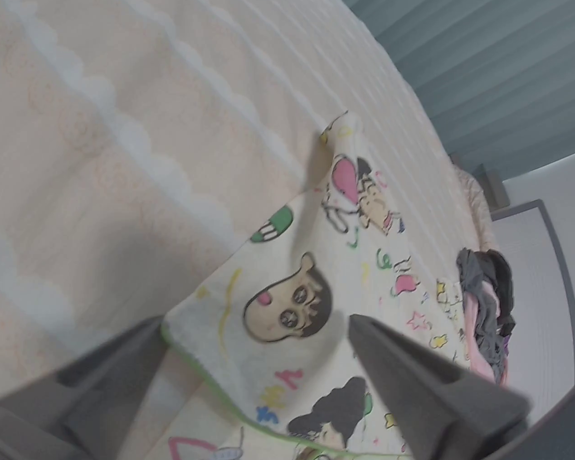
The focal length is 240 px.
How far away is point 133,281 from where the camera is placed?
3.17 inches

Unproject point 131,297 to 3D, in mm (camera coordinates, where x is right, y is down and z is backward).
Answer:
(-59, 28, -78)

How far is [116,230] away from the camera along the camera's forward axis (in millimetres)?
81

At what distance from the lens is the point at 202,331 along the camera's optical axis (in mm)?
88

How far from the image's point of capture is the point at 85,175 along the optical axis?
0.074 m

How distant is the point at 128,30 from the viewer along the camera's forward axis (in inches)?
3.65

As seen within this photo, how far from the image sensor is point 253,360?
9.7 centimetres

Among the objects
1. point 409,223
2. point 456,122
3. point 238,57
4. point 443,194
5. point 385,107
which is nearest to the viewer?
point 238,57

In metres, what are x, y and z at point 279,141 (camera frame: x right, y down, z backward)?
(-0.005, -0.064, -0.162)

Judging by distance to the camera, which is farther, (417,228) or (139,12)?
(417,228)

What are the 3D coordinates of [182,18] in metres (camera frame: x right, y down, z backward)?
(-0.076, -0.159, -0.124)

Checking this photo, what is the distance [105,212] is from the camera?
0.078 metres

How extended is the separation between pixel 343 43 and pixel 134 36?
44.0 centimetres

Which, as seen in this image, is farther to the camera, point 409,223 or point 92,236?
point 409,223

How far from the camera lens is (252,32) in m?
0.180

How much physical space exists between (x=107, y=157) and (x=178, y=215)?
4.2 cm

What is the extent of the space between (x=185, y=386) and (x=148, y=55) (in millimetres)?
173

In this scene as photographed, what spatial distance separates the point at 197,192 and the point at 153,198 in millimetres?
23

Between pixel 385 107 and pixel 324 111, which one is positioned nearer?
pixel 324 111

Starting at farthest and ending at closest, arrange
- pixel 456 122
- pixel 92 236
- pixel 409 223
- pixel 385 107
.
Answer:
pixel 456 122 > pixel 385 107 > pixel 409 223 > pixel 92 236

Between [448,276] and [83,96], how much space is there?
1.824ft

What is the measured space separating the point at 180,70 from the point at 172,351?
0.155 m

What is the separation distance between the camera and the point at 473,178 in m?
1.119
